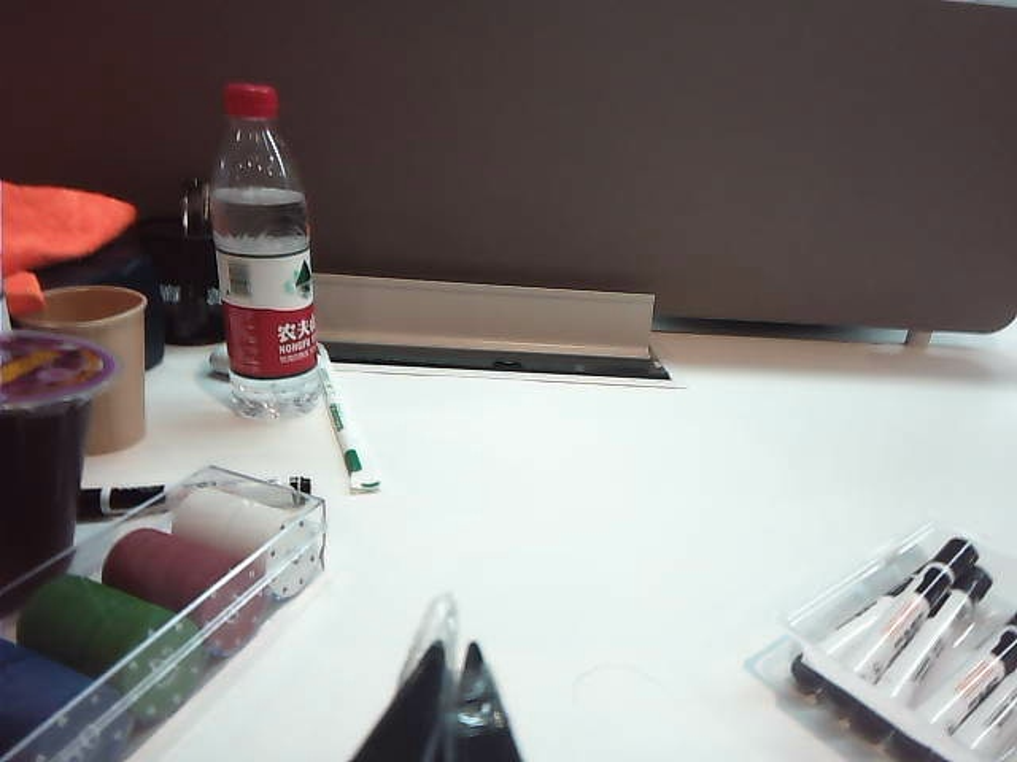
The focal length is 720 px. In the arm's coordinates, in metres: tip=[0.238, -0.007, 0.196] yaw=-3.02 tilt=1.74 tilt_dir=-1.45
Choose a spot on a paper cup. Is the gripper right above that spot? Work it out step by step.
Paper cup: pixel (96, 357)
Going straight down, the gripper lands: below the image
Error right in the image ~ -0.185 m
Error up in the image ~ 0.237 m
Image right, in the arm's axes = (cos(yaw), sin(yaw)) = (cos(-3.02), sin(-3.02)) = (-0.993, -0.121)
Image up, in the arm's axes = (-sin(yaw), cos(yaw)) = (0.121, -0.993)
Move = error right * image right + error up * image up = -0.185 * (-0.993, -0.121) + 0.237 * (0.121, -0.993) = (0.212, -0.213) m
Target = tip + move = (0.238, -0.007) + (0.212, -0.213) = (0.450, -0.220) m
Distance to move = sqrt(0.212**2 + (-0.213)**2) = 0.301 m
Lined up (within 0.02 m)? 0.301 >= 0.02, so no
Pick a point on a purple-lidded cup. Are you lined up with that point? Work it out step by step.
Purple-lidded cup: pixel (40, 461)
Going straight down, the gripper lands: below the image
Error right in the image ~ -0.191 m
Error up in the image ~ 0.199 m
Image right, in the arm's axes = (cos(yaw), sin(yaw)) = (cos(-3.02), sin(-3.02)) = (-0.993, -0.121)
Image up, in the arm's axes = (-sin(yaw), cos(yaw)) = (0.121, -0.993)
Move = error right * image right + error up * image up = -0.191 * (-0.993, -0.121) + 0.199 * (0.121, -0.993) = (0.214, -0.174) m
Target = tip + move = (0.238, -0.007) + (0.214, -0.174) = (0.452, -0.181) m
Distance to move = sqrt(0.214**2 + (-0.174)**2) = 0.276 m
Lined up (within 0.02 m)? 0.276 >= 0.02, so no
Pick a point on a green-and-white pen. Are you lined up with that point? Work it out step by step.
Green-and-white pen: pixel (345, 431)
Going straight down, the gripper lands: below the image
Error right in the image ~ -0.112 m
Error up in the image ~ 0.393 m
Image right, in the arm's axes = (cos(yaw), sin(yaw)) = (cos(-3.02), sin(-3.02)) = (-0.993, -0.121)
Image up, in the arm's axes = (-sin(yaw), cos(yaw)) = (0.121, -0.993)
Move = error right * image right + error up * image up = -0.112 * (-0.993, -0.121) + 0.393 * (0.121, -0.993) = (0.159, -0.377) m
Target = tip + move = (0.238, -0.007) + (0.159, -0.377) = (0.397, -0.384) m
Distance to move = sqrt(0.159**2 + (-0.377)**2) = 0.409 m
Lined up (within 0.02 m)? 0.409 >= 0.02, so no
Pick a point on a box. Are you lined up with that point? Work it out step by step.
Box: pixel (827, 604)
Going straight down, the gripper lands: below the image
Error right in the image ~ 0.170 m
Error up in the image ~ 0.237 m
Image right, in the arm's axes = (cos(yaw), sin(yaw)) = (cos(-3.02), sin(-3.02)) = (-0.993, -0.121)
Image up, in the arm's axes = (-sin(yaw), cos(yaw)) = (0.121, -0.993)
Move = error right * image right + error up * image up = 0.170 * (-0.993, -0.121) + 0.237 * (0.121, -0.993) = (-0.140, -0.256) m
Target = tip + move = (0.238, -0.007) + (-0.140, -0.256) = (0.098, -0.263) m
Distance to move = sqrt((-0.140)**2 + (-0.256)**2) = 0.292 m
Lined up (within 0.02 m)? 0.292 >= 0.02, so no
